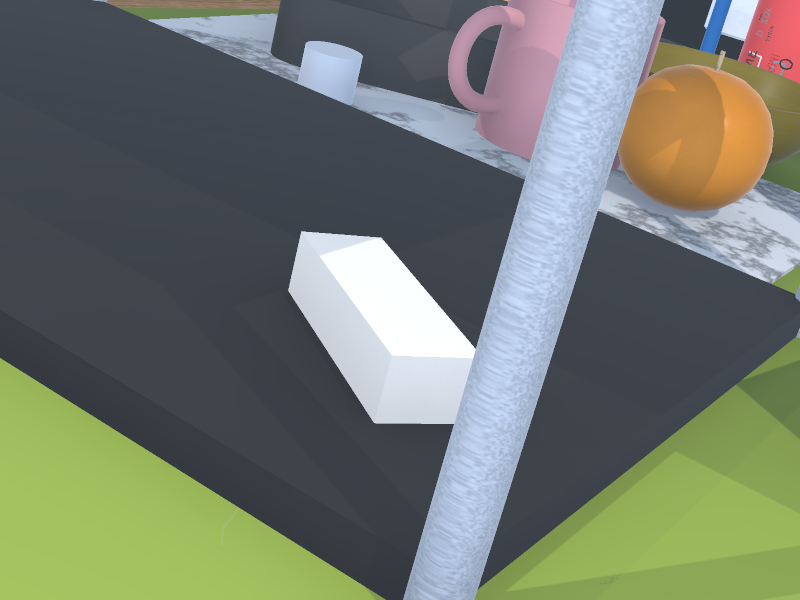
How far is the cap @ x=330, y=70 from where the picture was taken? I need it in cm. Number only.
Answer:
68.9
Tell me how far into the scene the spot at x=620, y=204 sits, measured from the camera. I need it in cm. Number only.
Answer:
65.8
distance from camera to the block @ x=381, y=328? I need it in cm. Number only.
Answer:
36.8
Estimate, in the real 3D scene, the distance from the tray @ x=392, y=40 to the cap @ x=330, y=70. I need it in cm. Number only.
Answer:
7.2
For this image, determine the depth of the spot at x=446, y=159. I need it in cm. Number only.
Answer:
61.4
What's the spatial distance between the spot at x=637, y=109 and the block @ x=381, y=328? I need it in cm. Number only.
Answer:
32.5
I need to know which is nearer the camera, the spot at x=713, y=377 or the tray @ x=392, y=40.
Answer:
spot at x=713, y=377
